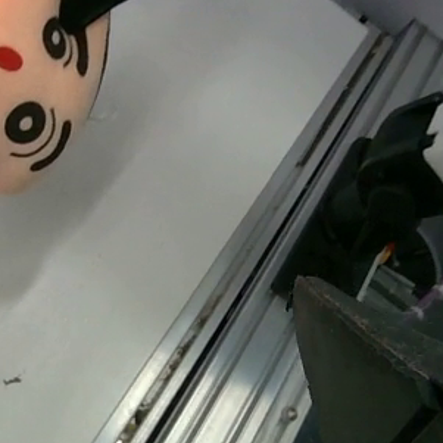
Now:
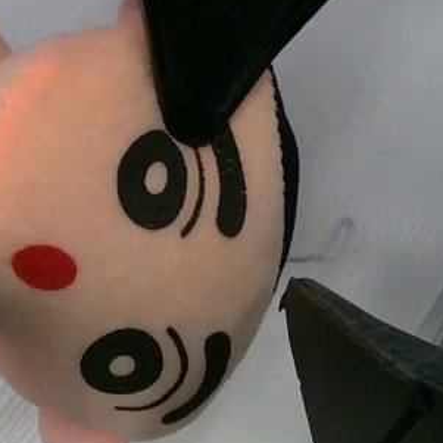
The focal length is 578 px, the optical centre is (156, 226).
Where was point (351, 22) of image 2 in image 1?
[175, 80]
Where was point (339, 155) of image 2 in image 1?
[164, 158]
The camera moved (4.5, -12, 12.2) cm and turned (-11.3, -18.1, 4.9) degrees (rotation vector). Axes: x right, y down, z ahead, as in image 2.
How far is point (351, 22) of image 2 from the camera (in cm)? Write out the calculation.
Match in image 1: (175, 80)
Lens distortion: small
Without the rotation = (175, 80) rotated by (11.3, 18.1, -4.9) degrees = (355, -74)
Shift in y = -74 − 22 = -96 px
Pixels from centre = -74 − 226 = -300 px
Depth = (focal length × move down − pixels from centre × move ahead) ÷ shift = (578 × (-12) − (-300) × 12.2) ÷ (-96) = (-6936 − (-3660)) ÷ (-96) = -3276 ÷ (-96) = 34.1 cm
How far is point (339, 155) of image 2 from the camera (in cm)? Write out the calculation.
Match in image 1: (164, 158)
Lens distortion: small
Without the rotation = (164, 158) rotated by (11.3, 18.1, -4.9) degrees = (347, 21)
Shift in y = 21 − 155 = -134 px
Pixels from centre = 21 − 226 = -205 px
Depth = (focal length × move down − pixels from centre × move ahead) ÷ shift = (578 × (-12) − (-205) × 12.2) ÷ (-134) = (-6936 − (-2501)) ÷ (-134) = -4435 ÷ (-134) = 33.1 cm
